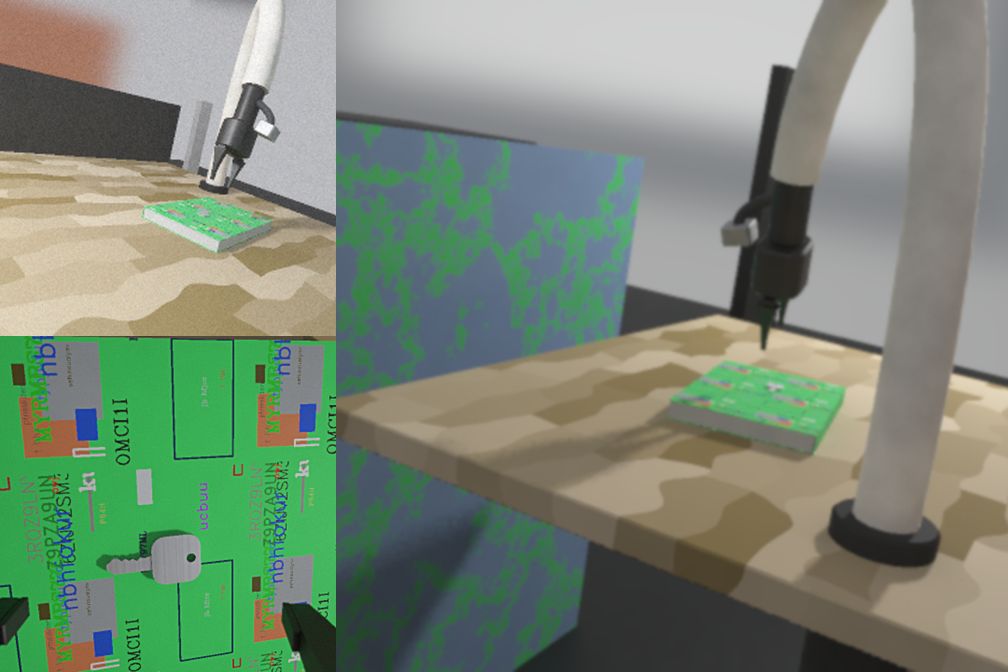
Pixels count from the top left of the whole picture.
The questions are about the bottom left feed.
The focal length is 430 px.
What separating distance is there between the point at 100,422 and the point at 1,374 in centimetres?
3.7

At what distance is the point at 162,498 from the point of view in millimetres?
176

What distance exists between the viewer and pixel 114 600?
0.182m

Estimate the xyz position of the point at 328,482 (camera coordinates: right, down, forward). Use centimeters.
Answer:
(7.2, -1.0, 18.9)

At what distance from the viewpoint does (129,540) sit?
0.581 ft

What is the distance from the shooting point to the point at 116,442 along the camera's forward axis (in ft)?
0.548

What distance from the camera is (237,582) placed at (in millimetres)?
191

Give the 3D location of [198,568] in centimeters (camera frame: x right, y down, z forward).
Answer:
(1.3, 2.8, 18.2)

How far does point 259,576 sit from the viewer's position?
0.632 feet

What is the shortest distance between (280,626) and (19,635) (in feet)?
0.378

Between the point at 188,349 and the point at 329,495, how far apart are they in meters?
0.089

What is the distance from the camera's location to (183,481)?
0.577 feet

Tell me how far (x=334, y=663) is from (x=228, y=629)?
0.117m

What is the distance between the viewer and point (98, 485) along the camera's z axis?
16.9 cm
